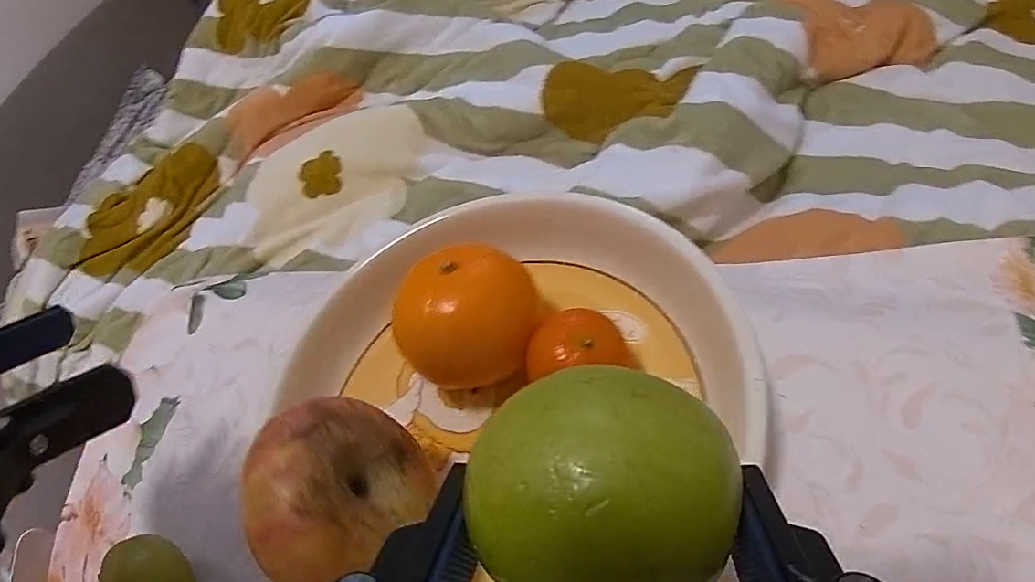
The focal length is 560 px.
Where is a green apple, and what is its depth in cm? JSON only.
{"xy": [603, 482], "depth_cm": 8.6}
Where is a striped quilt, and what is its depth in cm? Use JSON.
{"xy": [786, 95], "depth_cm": 55.3}
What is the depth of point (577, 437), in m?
0.092
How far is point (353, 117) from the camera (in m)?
0.642
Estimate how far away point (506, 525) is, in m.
0.091
